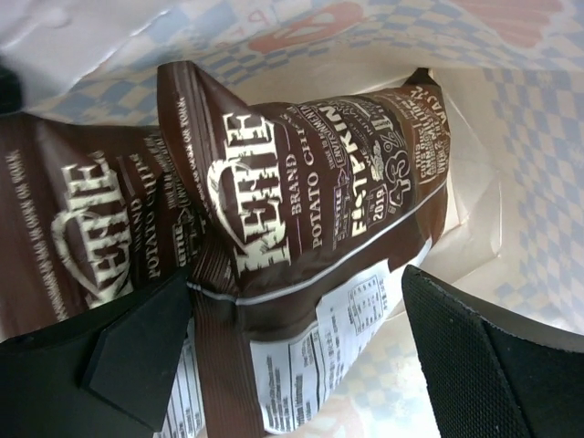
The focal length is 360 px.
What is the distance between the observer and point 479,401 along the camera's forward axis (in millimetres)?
85

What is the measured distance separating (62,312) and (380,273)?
0.130m

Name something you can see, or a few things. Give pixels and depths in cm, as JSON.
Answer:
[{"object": "dark brown packet", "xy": [310, 201], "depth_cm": 13.3}]

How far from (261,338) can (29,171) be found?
9.5cm

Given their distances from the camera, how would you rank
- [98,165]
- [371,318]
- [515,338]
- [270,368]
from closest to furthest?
[515,338]
[98,165]
[270,368]
[371,318]

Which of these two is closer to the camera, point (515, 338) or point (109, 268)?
point (515, 338)

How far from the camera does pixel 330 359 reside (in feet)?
0.524

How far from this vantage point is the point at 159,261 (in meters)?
0.140

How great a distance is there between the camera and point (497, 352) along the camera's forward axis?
7.7 centimetres

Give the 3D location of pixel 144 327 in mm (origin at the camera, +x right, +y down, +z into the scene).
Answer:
(-44, 29, 101)

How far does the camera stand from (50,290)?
11.5cm

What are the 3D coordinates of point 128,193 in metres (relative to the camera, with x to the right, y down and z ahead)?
(-0.062, -0.011, 0.128)

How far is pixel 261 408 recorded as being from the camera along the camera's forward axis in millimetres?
145

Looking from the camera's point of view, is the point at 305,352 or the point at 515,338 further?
the point at 305,352

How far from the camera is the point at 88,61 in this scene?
0.096 metres

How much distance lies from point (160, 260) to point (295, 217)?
0.185 feet

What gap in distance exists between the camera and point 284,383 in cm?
14.7

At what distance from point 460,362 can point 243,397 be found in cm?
8.8
